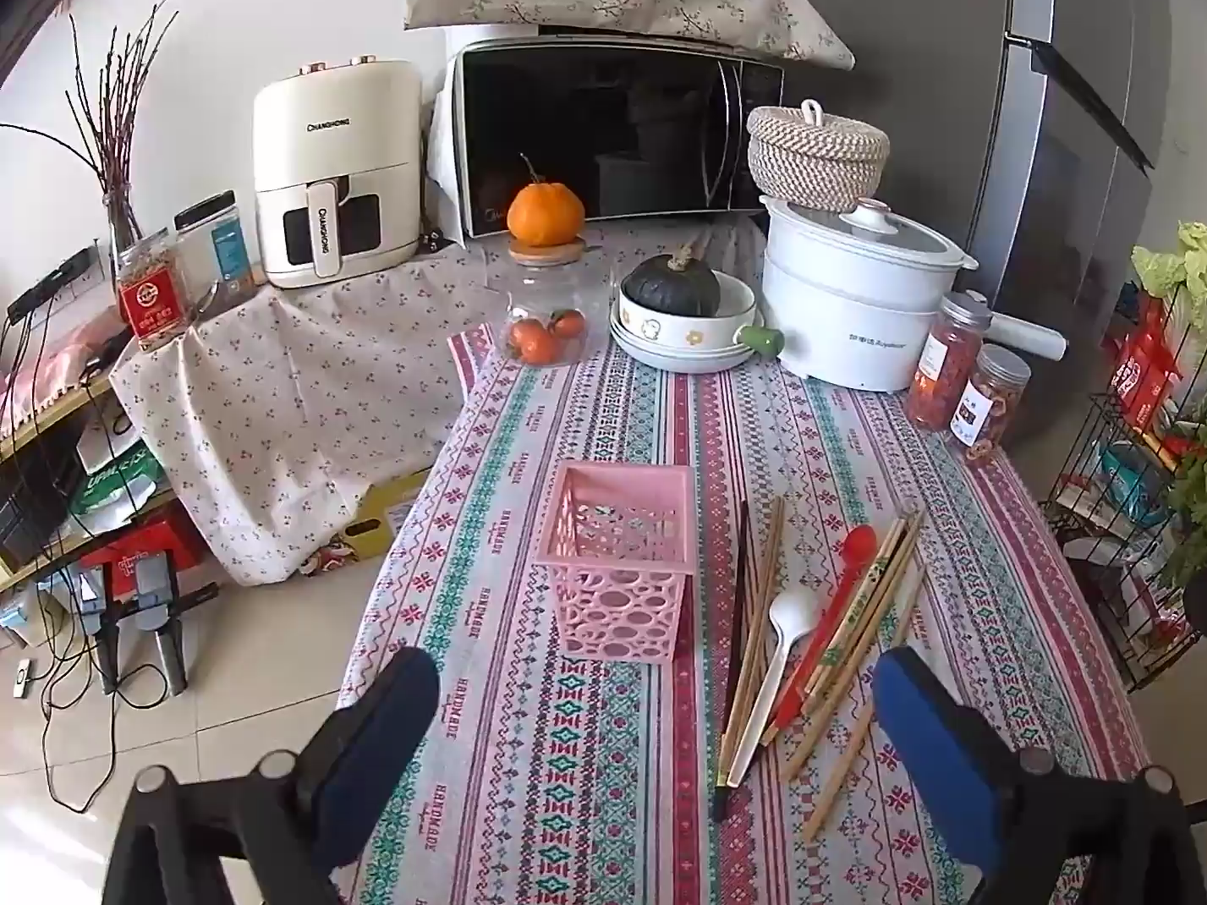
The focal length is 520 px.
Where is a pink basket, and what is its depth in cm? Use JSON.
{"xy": [617, 543], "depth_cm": 32.9}
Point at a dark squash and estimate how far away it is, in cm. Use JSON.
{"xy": [678, 283], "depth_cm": 49.2}
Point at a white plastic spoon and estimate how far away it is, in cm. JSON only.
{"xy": [796, 605], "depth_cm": 32.5}
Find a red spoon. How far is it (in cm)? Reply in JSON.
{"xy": [862, 543], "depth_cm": 37.7}
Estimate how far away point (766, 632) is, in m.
0.33
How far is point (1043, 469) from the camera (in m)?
1.00
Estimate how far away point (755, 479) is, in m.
0.43
